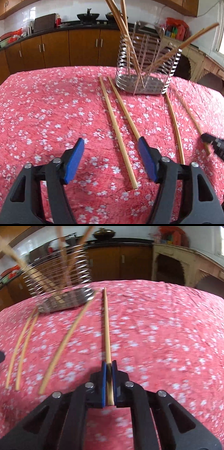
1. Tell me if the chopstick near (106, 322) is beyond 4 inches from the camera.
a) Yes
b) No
a) Yes
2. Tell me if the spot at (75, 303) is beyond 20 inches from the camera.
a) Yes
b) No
b) No
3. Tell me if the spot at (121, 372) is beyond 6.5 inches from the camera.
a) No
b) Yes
a) No
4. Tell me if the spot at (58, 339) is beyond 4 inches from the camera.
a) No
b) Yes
b) Yes
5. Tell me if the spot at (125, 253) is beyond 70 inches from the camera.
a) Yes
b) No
b) No
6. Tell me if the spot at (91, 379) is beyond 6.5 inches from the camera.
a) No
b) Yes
a) No
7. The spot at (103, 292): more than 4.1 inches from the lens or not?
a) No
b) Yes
b) Yes
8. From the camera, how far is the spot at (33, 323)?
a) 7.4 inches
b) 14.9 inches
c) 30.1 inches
a) 7.4 inches
